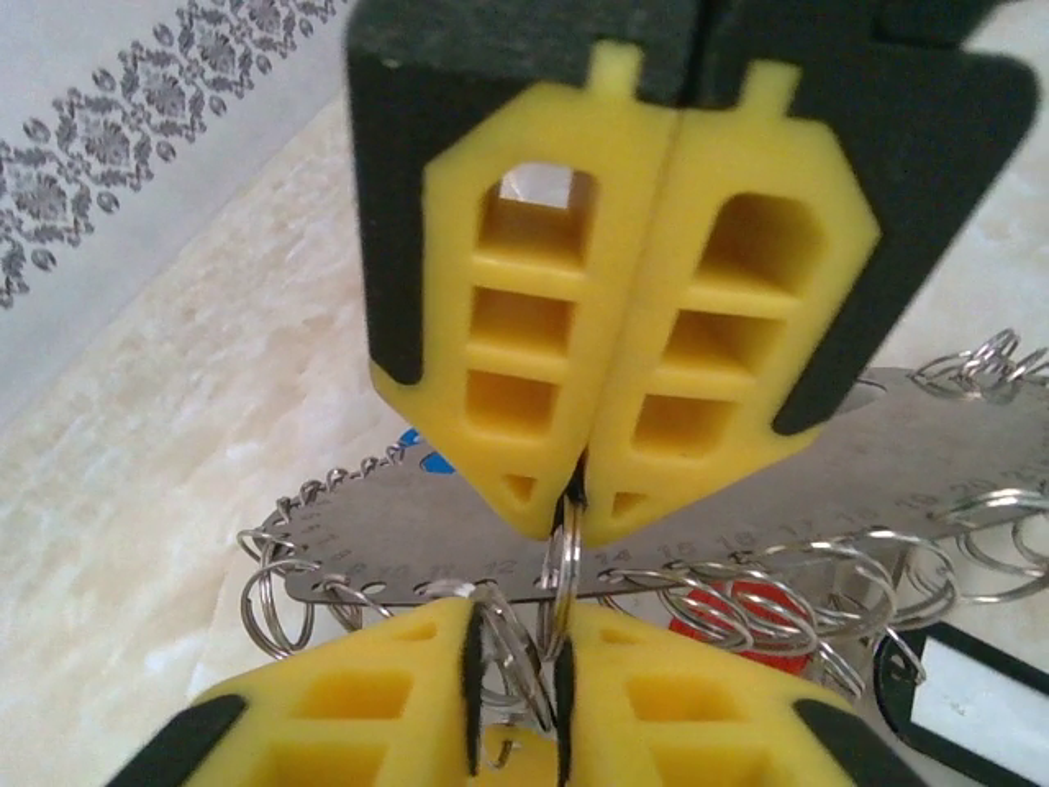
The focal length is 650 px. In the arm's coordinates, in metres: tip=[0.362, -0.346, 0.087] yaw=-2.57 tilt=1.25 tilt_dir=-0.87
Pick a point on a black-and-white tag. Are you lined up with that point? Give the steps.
Black-and-white tag: pixel (967, 705)
Spot straight below the gripper: (638, 764)
Offset right in the picture ≈ 0.066 m
Offset up in the picture ≈ 0.003 m
Picture right, in the arm's axes = (cos(yaw), sin(yaw)) = (cos(-2.57), sin(-2.57)) = (-0.841, -0.541)
Picture up, in the arm's axes = (-sin(yaw), cos(yaw)) = (0.541, -0.841)
Move = offset right * picture right + offset up * picture up = 0.066 * (-0.841, -0.541) + 0.003 * (0.541, -0.841) = (-0.054, -0.038) m
New position = tip + move = (0.362, -0.346) + (-0.054, -0.038) = (0.308, -0.384) m
Length of the move = sqrt((-0.054)^2 + (-0.038)^2) = 0.066 m
Lined up (within 0.02 m)? 0.066 >= 0.02, so no
